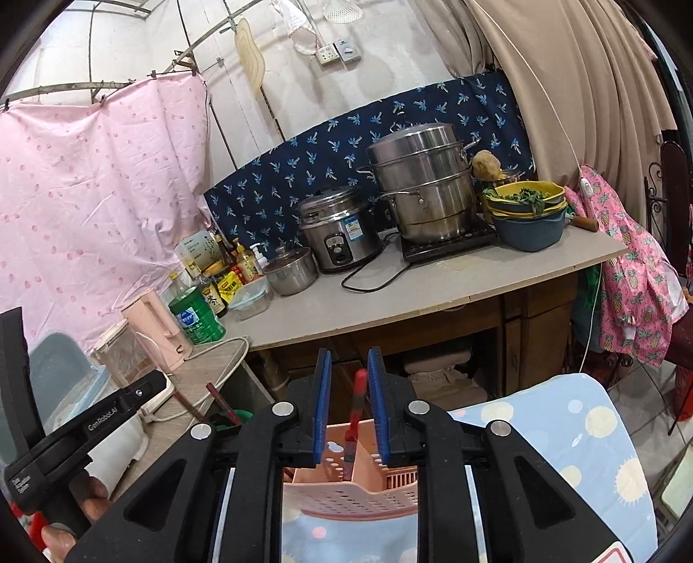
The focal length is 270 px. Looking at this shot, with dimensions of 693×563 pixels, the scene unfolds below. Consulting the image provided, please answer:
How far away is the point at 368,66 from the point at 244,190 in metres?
0.791

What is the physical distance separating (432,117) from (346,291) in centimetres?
74.4

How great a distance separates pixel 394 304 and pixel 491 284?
23.1cm

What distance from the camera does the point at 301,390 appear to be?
0.089m

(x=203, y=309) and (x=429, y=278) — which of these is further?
(x=203, y=309)

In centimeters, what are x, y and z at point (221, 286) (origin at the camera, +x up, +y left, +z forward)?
(1.7, 50.6, 98.7)

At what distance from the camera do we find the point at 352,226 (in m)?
0.840

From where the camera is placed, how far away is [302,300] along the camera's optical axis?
834 mm

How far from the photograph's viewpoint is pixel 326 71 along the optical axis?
2.896ft

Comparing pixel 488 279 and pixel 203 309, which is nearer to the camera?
pixel 488 279

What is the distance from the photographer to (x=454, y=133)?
1.982 feet

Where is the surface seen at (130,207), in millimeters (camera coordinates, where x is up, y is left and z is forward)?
(317, 826, 733)

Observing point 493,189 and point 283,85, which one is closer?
point 493,189

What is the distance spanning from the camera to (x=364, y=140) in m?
0.921

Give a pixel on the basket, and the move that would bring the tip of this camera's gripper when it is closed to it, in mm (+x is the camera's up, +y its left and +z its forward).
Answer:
[346,498], offset (-167, 3, 77)

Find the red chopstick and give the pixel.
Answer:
(354, 416)

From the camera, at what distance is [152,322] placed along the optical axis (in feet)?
2.021

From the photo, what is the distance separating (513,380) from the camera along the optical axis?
0.804 metres

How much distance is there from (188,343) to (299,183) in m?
0.755
